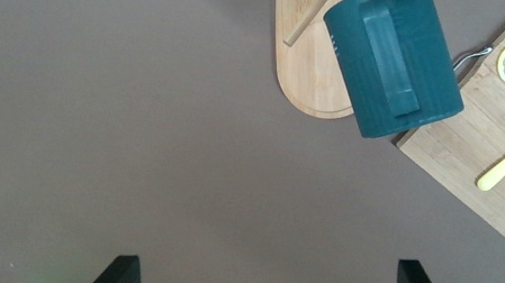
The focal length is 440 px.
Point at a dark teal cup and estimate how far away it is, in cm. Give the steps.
Position in the image: (385, 29)
Edge pixels: (342, 72), (444, 41)
Apparent size = √((444 − 342)² + (72 − 41)²) = 107 px
Physical size ≈ 7.1 cm
Distance = focal length × physical size ÷ apparent size = 440 × 7.1 ÷ 107 = 29.2 cm
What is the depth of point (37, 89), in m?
0.548
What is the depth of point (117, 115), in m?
0.564
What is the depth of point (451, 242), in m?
0.657
